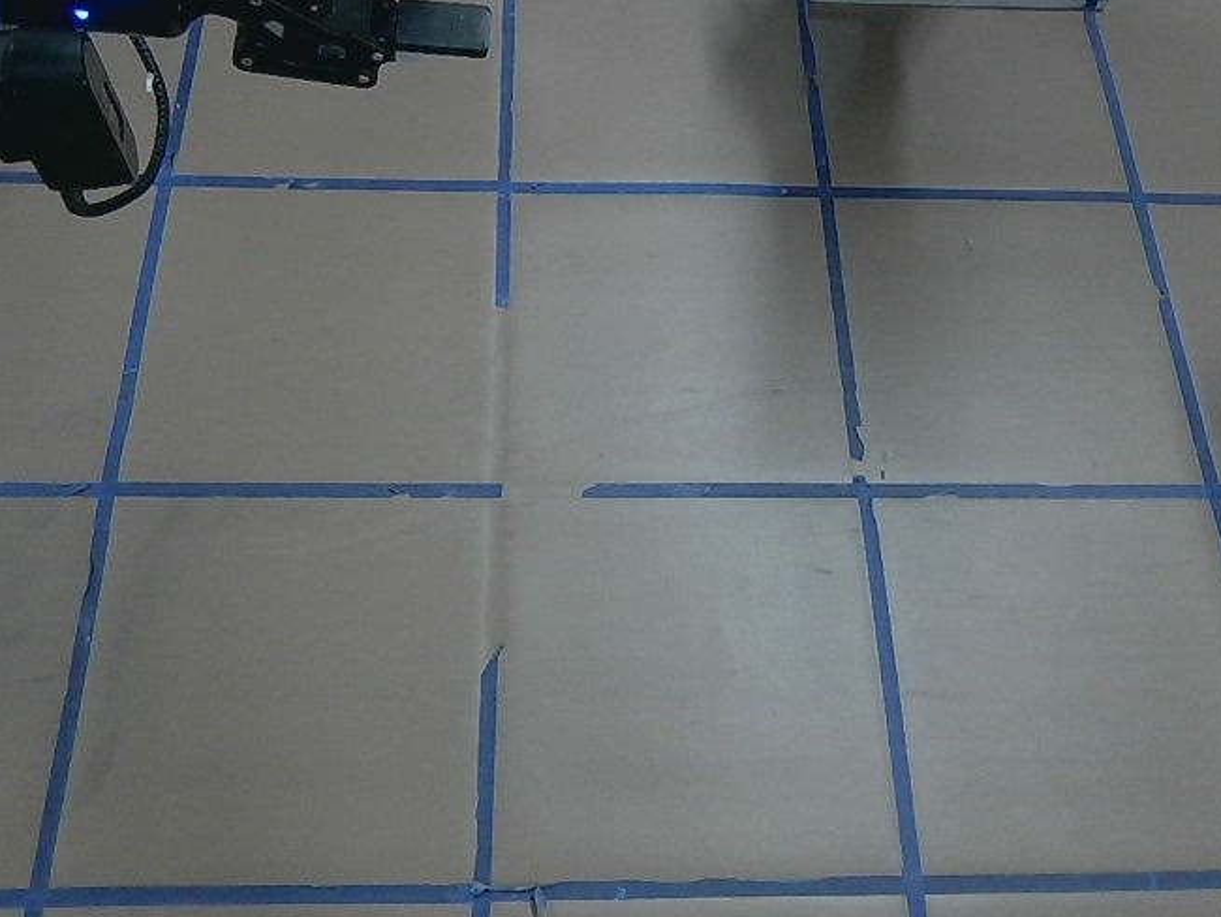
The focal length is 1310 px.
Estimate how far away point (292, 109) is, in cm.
99.5
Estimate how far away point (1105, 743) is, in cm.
79.2
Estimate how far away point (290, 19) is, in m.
0.51
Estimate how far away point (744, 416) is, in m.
0.88
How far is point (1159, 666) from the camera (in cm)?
81.5
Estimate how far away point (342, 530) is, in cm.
83.3
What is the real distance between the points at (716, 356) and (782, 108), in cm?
23.1
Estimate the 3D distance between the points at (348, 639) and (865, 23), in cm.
62.6
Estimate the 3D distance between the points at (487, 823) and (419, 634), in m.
0.12
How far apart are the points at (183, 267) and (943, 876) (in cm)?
62.9
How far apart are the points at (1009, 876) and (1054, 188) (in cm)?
49.1
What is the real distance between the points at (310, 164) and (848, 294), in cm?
40.7
